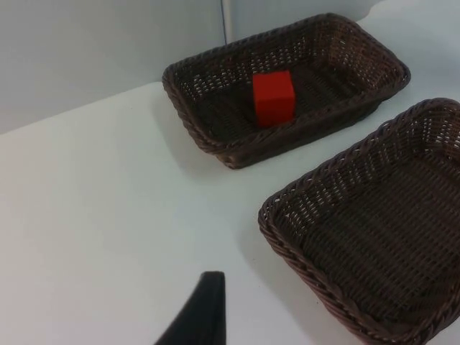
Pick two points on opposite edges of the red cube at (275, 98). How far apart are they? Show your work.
Actual size ≈ 5.0 cm
Opposite edges: (255, 101), (294, 96)
Size in pixels = √((294 − 255)² + (101 − 96)²) = 39 px
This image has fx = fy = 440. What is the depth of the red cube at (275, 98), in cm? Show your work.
Distance = focal length × actual size ÷ size in pixels = 440 × 5.0 ÷ 39 = 56.4 cm
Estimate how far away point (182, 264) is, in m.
0.493
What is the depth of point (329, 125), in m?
0.569
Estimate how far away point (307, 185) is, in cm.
47.4
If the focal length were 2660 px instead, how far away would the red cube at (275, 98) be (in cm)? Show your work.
Distance = focal length × actual size ÷ size in pixels = 2660 × 5.0 ÷ 39 = 341.0 cm
